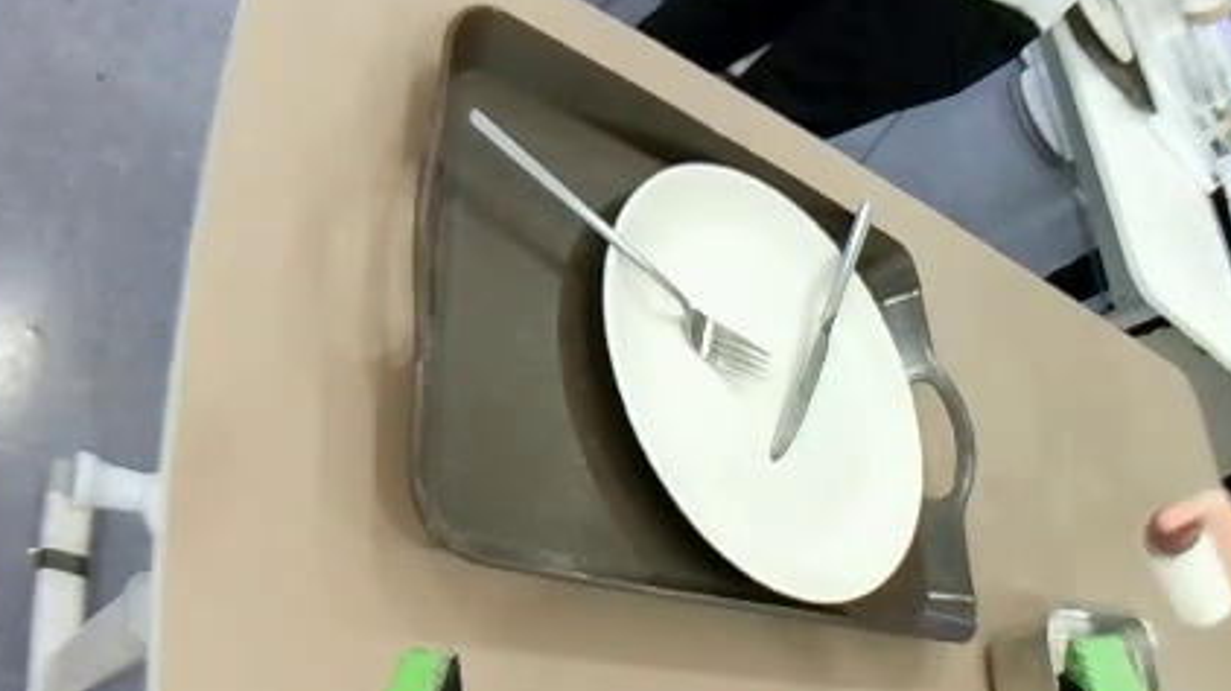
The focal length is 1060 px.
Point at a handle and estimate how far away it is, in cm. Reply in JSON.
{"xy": [506, 144], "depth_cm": 47.9}
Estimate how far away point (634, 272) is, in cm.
53.2
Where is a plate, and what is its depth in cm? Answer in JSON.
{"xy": [818, 523], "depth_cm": 56.6}
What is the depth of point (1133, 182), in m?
1.452
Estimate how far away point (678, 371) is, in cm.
53.4
